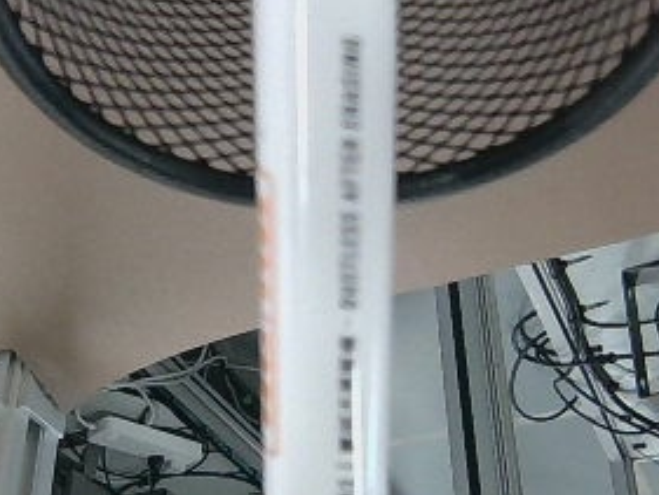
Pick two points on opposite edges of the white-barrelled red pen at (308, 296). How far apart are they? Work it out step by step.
True span ≈ 1.3 cm
Edge pixels: (261, 296), (392, 296)
Span in pixels = 392 − 261 = 131 px
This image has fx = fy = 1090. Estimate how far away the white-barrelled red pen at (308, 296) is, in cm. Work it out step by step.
Distance from the camera = focal length × true span / span in pixels = 1090 × 1.3 / 131 = 10.8 cm
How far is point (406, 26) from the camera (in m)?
0.180
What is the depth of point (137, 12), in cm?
17.1
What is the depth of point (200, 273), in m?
0.351
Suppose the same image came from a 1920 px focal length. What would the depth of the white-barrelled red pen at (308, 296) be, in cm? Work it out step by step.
Distance from the camera = focal length × true span / span in pixels = 1920 × 1.3 / 131 = 19.1 cm
